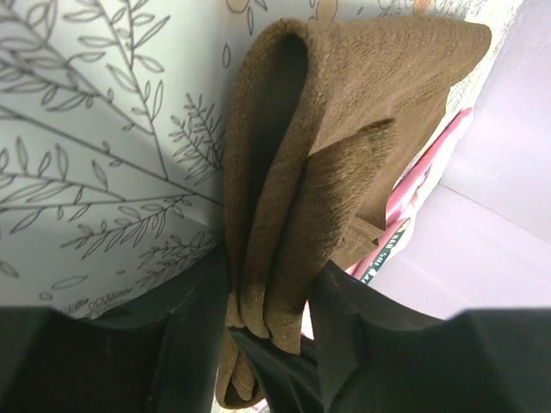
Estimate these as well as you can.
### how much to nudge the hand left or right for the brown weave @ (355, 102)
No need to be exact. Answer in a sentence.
For the fingers to line up with the brown weave @ (355, 102), the hand should shift 0.03 metres to the right.

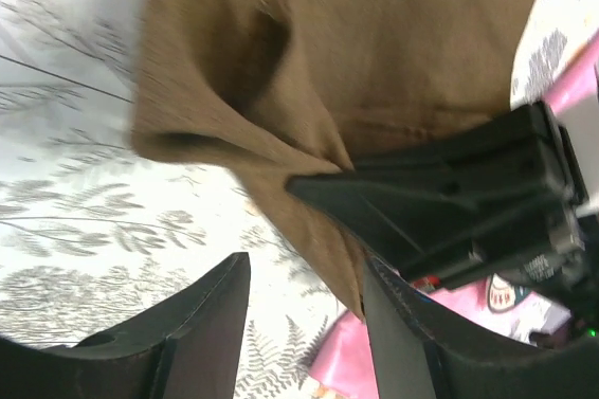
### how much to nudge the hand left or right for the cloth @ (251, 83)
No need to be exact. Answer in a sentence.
For the fingers to line up with the cloth @ (251, 83), the hand should shift 0.02 metres to the left.

